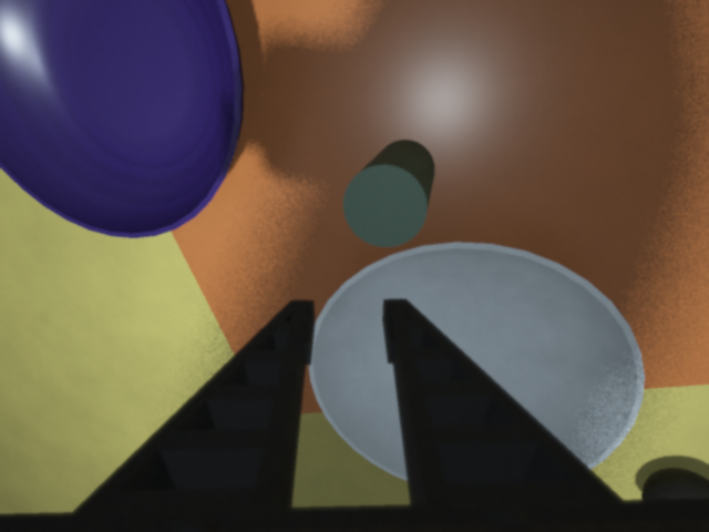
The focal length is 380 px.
- please estimate depth for the cylinder near <391, 194>
Give it in centimetres.
- 14 centimeters
- Would you say the bowl near <500, 328> is behind point <640, 53>, depth-wise, from the camera's view? (Y/N)
- Y
- What's nearer the camera in this picture, point <24, 280> or point <567, 425>?
- Point <567, 425>
- What is the distance between the cylinder near <391, 194> and the ball near <675, 484>, measured point to point? Give it in centimetres.
- 24 centimeters
- Distance, point <613, 95> to the bowl near <500, 328>? Give it in centimetres.
- 13 centimeters
- Is it the case that point <358, 231> is closer to the camera than the ball near <675, 484>? (Y/N)
- Y
